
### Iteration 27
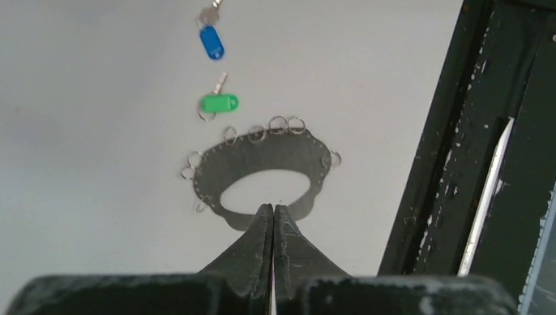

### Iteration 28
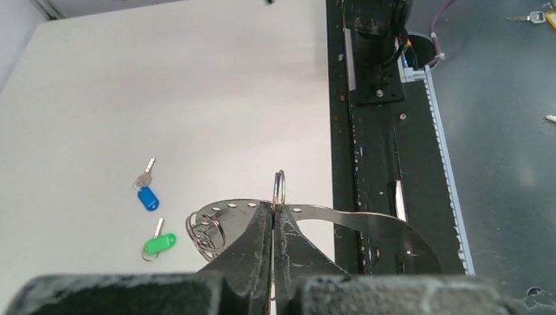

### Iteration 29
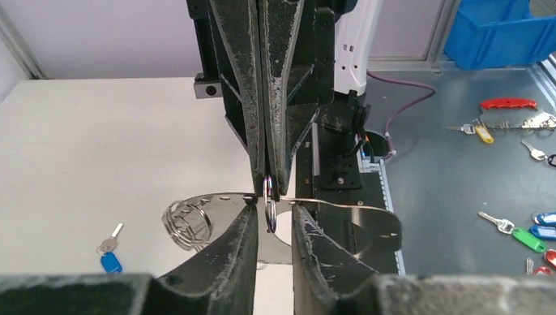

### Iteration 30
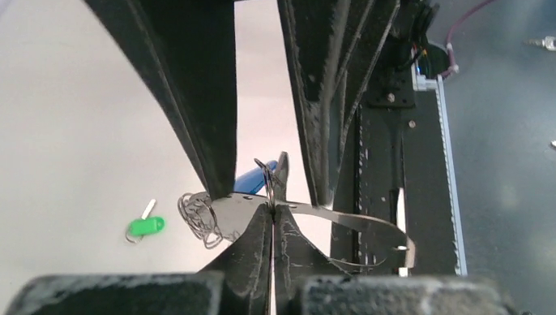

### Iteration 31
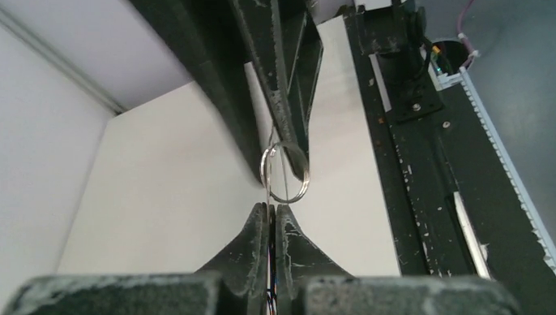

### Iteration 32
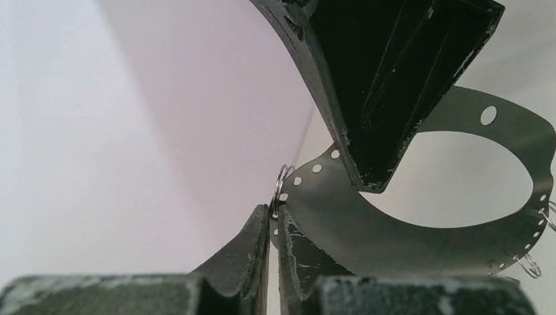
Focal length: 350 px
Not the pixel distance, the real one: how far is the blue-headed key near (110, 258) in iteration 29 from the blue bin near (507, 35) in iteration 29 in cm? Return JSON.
{"value_cm": 89.4}
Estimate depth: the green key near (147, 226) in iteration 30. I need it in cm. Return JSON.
{"value_cm": 46.4}
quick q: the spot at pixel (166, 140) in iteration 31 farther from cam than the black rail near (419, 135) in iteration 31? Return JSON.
{"value": true}
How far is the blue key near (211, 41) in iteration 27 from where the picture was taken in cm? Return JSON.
{"value_cm": 45.5}
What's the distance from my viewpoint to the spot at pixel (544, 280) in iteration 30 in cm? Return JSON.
{"value_cm": 40.0}
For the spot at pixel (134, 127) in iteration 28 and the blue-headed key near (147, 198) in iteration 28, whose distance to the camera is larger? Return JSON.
{"value": "spot at pixel (134, 127) in iteration 28"}
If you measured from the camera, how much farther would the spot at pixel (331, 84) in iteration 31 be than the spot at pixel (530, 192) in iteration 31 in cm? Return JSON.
{"value_cm": 25.9}
